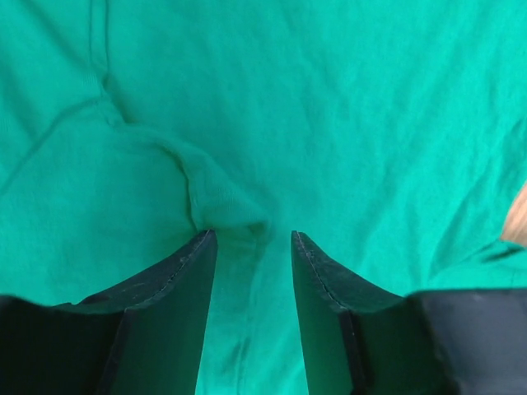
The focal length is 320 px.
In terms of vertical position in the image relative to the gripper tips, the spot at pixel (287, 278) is further down.
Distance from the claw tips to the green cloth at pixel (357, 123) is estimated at 74mm.
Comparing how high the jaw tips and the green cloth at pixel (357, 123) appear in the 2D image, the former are lower.
